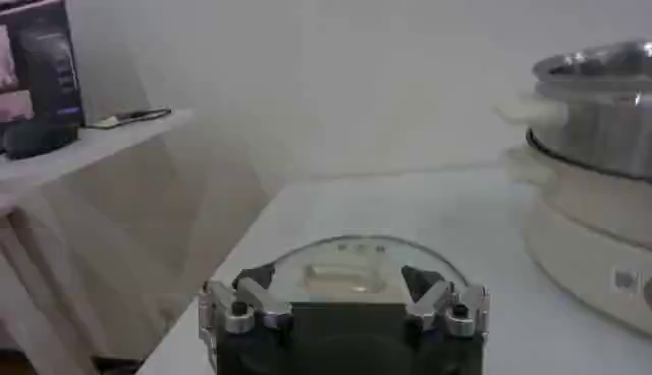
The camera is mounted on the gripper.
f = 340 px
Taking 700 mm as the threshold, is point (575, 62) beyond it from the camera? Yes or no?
No

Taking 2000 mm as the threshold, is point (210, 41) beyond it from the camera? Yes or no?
No

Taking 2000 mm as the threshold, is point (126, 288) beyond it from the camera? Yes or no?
No

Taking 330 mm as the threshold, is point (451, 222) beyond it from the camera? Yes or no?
Yes

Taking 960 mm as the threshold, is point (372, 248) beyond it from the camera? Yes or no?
No

